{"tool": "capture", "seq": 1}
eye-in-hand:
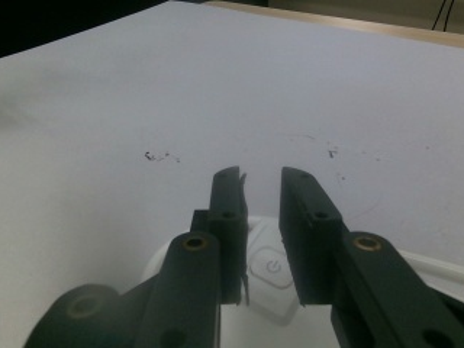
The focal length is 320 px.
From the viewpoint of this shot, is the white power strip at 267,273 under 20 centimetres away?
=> Yes
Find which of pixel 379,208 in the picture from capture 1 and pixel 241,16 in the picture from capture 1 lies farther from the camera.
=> pixel 241,16 in the picture from capture 1
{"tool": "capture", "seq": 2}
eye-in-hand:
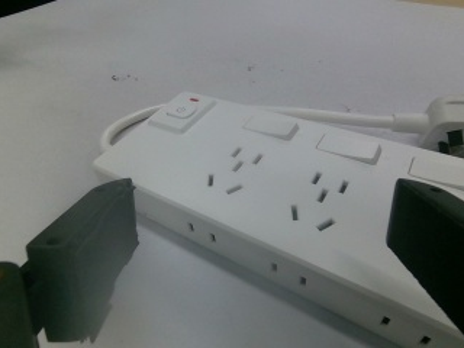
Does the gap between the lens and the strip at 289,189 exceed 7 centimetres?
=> Yes
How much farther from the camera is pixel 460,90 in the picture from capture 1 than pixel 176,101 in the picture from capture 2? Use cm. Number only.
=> 4.1
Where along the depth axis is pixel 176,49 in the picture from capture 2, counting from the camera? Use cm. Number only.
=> 33.3
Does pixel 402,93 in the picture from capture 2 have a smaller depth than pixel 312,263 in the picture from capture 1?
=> No
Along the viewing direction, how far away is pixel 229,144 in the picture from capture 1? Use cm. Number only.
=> 23.2
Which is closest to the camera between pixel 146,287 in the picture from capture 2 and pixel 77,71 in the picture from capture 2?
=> pixel 146,287 in the picture from capture 2
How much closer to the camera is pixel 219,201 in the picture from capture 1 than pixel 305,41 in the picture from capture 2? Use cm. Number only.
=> 22.6
